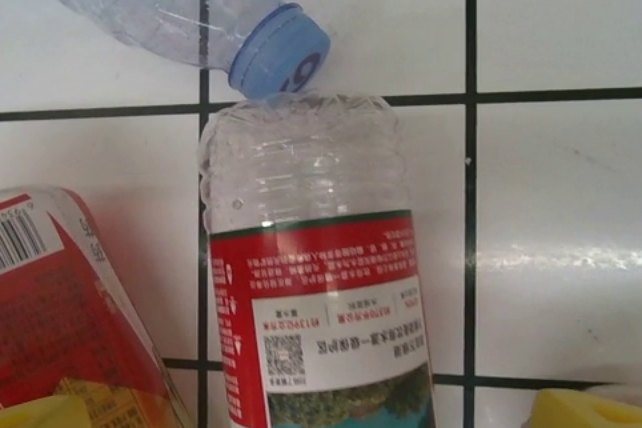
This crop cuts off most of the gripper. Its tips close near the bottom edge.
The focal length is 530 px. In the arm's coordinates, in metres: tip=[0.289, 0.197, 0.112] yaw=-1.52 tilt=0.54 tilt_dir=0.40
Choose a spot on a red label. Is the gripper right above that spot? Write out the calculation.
Red label: pixel (324, 258)
Spot straight below the gripper: (338, 370)
Offset right in the picture ≈ -0.003 m
Offset up in the picture ≈ 0.028 m
Picture right, in the arm's axes = (cos(yaw), sin(yaw)) = (cos(-1.52), sin(-1.52)) = (0.051, -0.999)
Picture up, in the arm's axes = (-sin(yaw), cos(yaw)) = (0.999, 0.051)
Move = offset right × picture right + offset up × picture up = -0.003 × (0.051, -0.999) + 0.028 × (0.999, 0.051) = (0.028, 0.004) m
Target = tip + move = (0.289, 0.197) + (0.028, 0.004) = (0.317, 0.201) m
Length of the move = √(0.028² + 0.004²) = 0.028 m
Lined up (within 0.02 m)? 0.028 ≥ 0.02, so no
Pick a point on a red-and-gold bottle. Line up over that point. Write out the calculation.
Red-and-gold bottle: pixel (5, 303)
Spot straight below the gripper: (338, 370)
Offset right in the picture ≈ -0.097 m
Offset up in the picture ≈ 0.016 m
Picture right, in the arm's axes = (cos(yaw), sin(yaw)) = (cos(-1.52), sin(-1.52)) = (0.051, -0.999)
Picture up, in the arm's axes = (-sin(yaw), cos(yaw)) = (0.999, 0.051)
Move = offset right × picture right + offset up × picture up = -0.097 × (0.051, -0.999) + 0.016 × (0.999, 0.051) = (0.011, 0.098) m
Target = tip + move = (0.289, 0.197) + (0.011, 0.098) = (0.300, 0.295) m
Length of the move = √(0.011² + 0.098²) = 0.099 m
Lined up before moving (within 0.02 m)? 0.099 ≥ 0.02, so no
